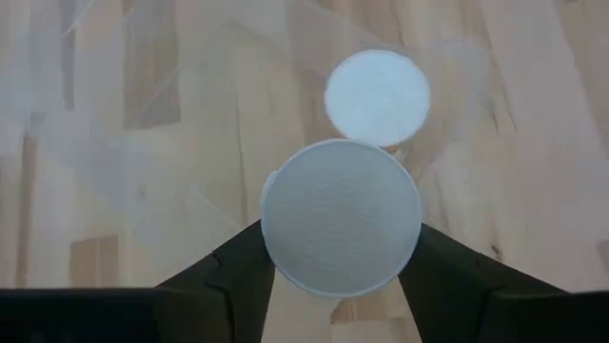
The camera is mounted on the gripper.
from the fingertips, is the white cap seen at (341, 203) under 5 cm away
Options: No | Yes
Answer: Yes
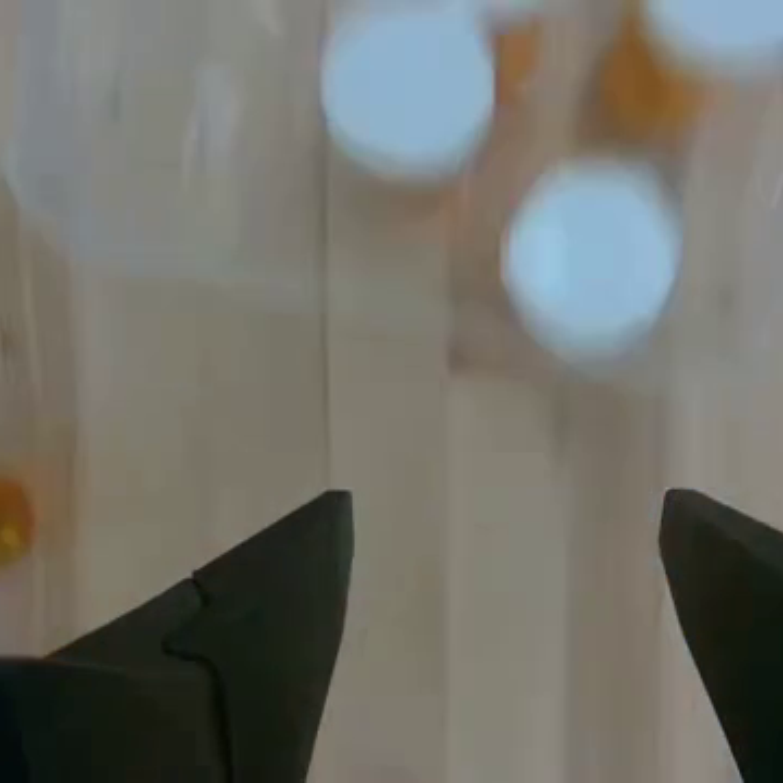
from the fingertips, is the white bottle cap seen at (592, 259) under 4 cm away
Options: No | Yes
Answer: No
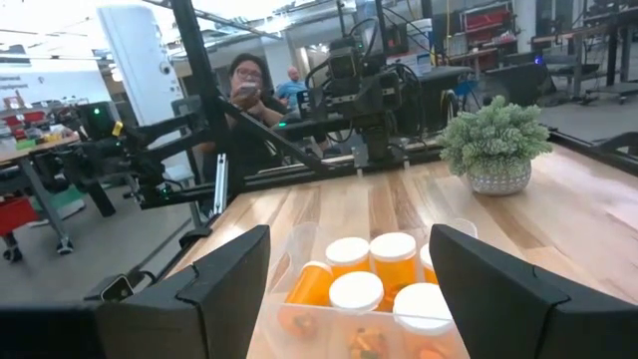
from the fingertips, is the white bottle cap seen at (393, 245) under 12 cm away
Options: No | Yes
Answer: No
